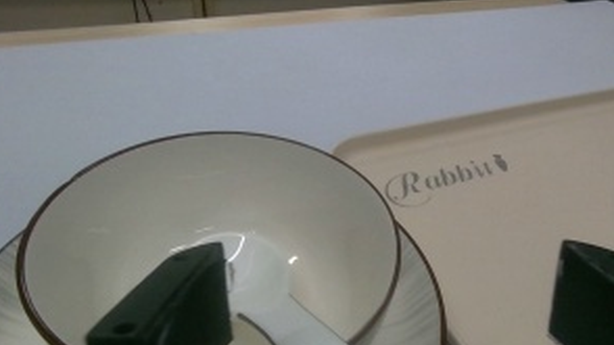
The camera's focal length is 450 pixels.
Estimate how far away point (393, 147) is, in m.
0.31
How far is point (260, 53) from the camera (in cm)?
40.7
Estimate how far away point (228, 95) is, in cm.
34.7
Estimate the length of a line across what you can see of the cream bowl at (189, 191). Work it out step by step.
Physical size ≈ 11.2 cm
Edge pixels: (20, 248), (398, 234)
Apparent size = √((398 - 20)² + (248 - 234)²) = 378 px
